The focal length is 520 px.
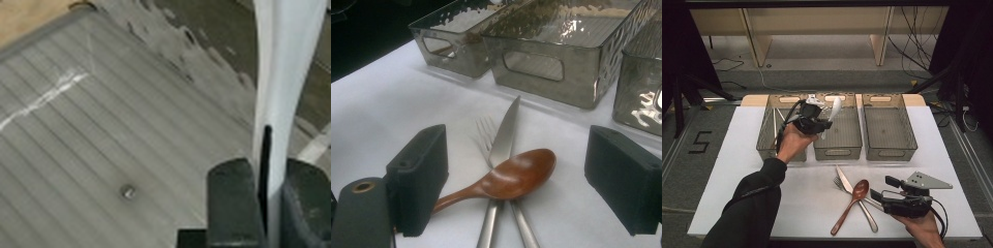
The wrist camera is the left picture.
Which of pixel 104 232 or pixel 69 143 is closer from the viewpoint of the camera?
pixel 104 232

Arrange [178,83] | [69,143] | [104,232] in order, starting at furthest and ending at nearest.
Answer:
1. [178,83]
2. [69,143]
3. [104,232]

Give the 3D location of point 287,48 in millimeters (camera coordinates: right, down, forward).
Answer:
(21, -13, 88)

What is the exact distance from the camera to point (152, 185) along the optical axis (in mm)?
263

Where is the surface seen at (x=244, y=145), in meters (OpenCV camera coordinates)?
(0.043, 0.012, 0.277)

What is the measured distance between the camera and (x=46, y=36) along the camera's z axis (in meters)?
0.326

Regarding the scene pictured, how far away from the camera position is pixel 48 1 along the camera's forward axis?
1.066 ft

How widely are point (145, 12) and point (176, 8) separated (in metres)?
0.030

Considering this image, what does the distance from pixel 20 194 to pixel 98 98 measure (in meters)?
0.070

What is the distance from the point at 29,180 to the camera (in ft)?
0.872

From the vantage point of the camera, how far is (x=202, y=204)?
0.837ft

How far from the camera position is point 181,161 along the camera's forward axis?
10.66 inches

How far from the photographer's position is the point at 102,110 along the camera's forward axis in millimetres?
292

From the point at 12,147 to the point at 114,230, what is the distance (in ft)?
0.241

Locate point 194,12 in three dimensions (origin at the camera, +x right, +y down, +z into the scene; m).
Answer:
(0.016, -0.056, 0.265)

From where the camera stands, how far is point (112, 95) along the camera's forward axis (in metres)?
0.298

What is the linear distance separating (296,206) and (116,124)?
0.210m

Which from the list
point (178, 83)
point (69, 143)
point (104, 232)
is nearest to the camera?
point (104, 232)

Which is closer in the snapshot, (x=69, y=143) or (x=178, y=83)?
(x=69, y=143)

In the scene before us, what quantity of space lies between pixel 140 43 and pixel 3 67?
0.265ft

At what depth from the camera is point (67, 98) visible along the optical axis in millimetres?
297

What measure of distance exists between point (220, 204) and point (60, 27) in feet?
0.873
